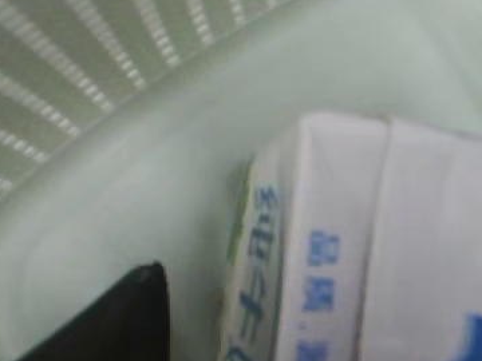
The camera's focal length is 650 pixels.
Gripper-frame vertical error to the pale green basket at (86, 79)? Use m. Up: 0.031 meters.
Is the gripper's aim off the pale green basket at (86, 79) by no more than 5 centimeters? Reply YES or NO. NO.
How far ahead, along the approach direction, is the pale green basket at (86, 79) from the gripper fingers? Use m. 0.050 meters.
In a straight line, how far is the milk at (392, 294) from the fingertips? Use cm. 4.3 centimeters.
